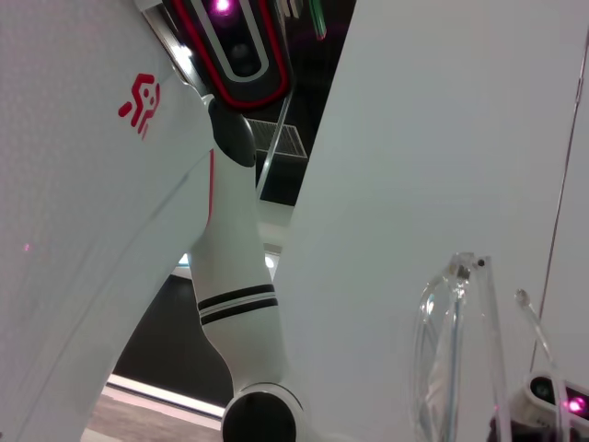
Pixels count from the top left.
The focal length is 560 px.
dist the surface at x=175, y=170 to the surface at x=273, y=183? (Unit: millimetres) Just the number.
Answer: 3523
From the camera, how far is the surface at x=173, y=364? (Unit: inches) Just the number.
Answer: 183.8
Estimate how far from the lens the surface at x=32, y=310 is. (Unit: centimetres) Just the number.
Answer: 23.9
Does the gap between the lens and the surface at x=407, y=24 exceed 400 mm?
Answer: Yes
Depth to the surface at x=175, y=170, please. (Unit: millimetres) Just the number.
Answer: 336
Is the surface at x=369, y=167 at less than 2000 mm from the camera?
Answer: Yes
